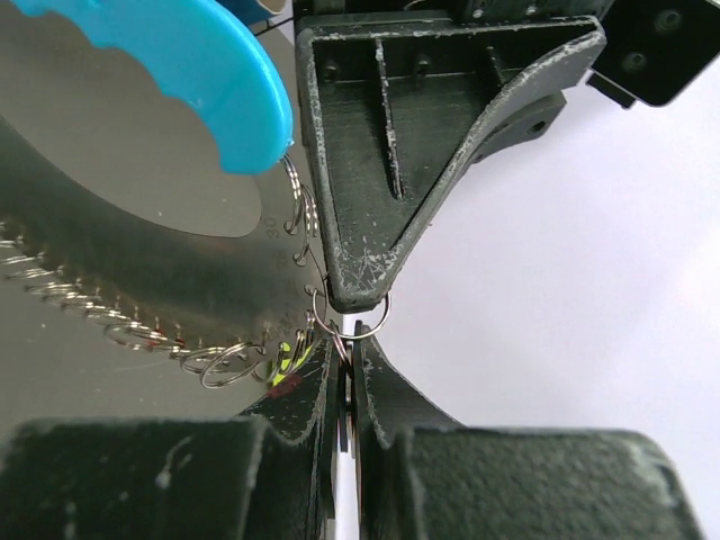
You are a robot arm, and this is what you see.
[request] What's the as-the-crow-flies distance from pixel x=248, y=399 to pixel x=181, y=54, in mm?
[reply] I get 544mm.
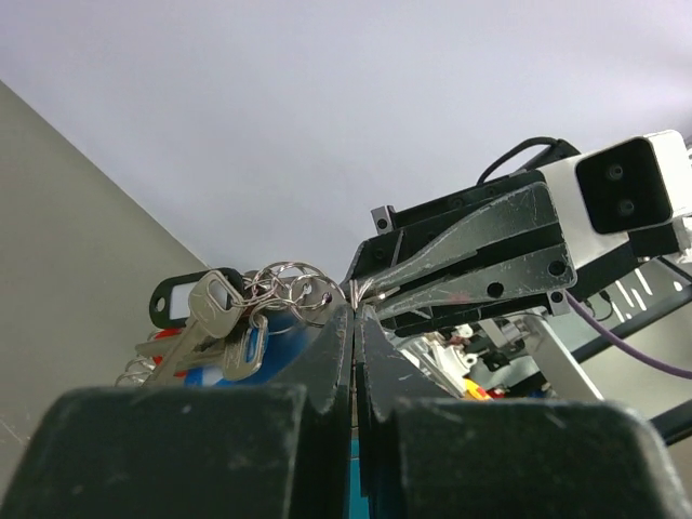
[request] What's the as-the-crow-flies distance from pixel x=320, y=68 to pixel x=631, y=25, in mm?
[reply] I get 490mm.
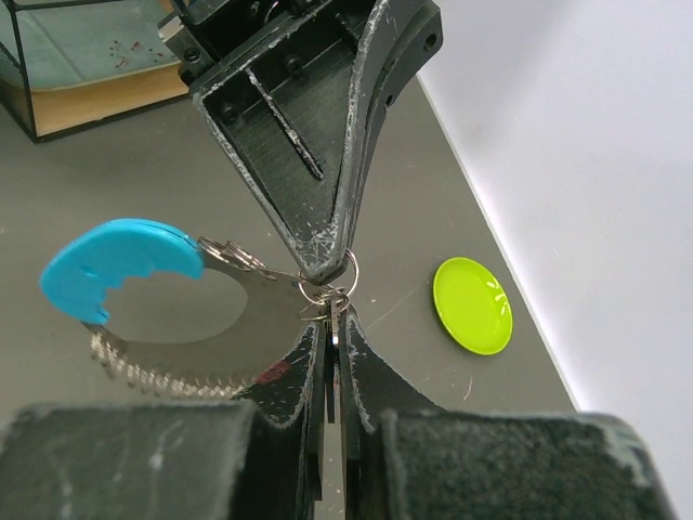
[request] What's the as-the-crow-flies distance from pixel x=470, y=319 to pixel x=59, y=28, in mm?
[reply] I get 633mm.
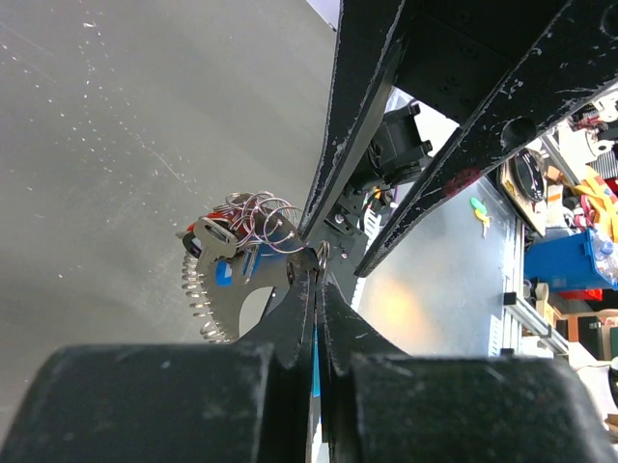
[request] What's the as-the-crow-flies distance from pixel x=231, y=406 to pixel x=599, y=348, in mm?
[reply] I get 2714mm.
